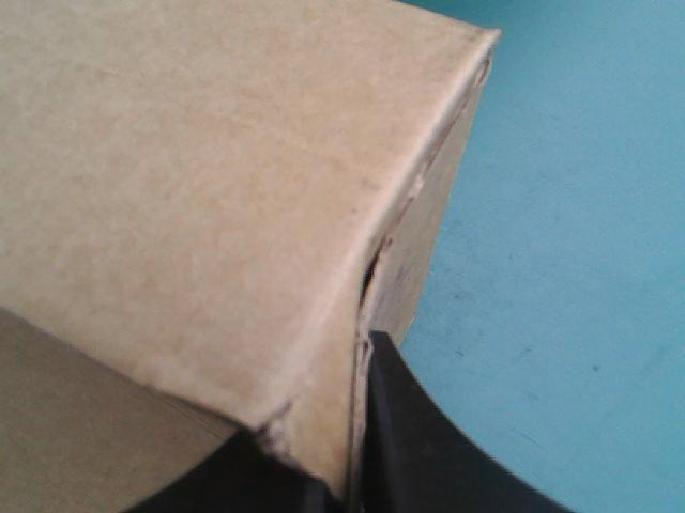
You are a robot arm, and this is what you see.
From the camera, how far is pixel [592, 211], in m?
about 0.318 meters

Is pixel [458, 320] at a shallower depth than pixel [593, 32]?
yes

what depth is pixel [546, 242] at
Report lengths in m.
about 0.313 meters

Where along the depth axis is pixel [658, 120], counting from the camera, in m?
about 0.334 meters

